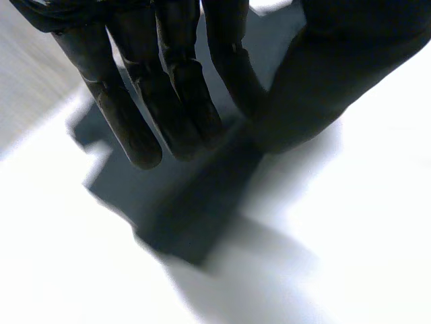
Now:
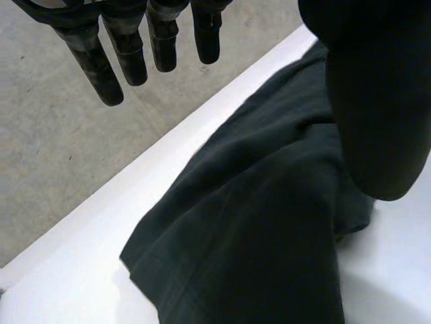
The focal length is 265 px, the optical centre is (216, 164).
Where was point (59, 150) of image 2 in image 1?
out of view
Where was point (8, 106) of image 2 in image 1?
out of view
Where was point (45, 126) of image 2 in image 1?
out of view
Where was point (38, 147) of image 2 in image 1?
out of view
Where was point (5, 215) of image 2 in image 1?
out of view
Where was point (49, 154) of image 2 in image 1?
out of view
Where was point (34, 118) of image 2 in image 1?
out of view
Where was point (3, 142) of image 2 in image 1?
out of view
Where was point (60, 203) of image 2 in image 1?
out of view
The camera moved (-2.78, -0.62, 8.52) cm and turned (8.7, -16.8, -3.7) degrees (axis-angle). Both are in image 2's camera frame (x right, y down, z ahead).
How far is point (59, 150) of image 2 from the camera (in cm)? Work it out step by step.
In image 1: out of view, so can't triangulate
Estimated depth ≈ 60.6 cm
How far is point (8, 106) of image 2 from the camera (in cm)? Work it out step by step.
In image 1: out of view, so can't triangulate
Estimated depth ≈ 54.8 cm
